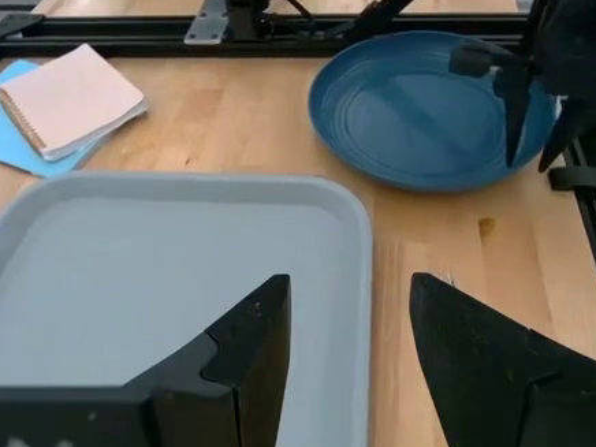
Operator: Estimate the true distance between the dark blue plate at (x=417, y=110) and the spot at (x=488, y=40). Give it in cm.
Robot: 15.9
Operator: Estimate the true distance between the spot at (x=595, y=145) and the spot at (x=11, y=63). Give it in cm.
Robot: 82.4
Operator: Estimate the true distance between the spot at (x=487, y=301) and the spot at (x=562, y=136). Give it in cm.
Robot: 16.2
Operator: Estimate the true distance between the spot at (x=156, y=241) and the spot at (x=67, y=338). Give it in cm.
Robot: 10.8
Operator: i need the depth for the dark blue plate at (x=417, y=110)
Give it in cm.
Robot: 48.6
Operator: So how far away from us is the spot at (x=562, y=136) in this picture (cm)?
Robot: 37.7
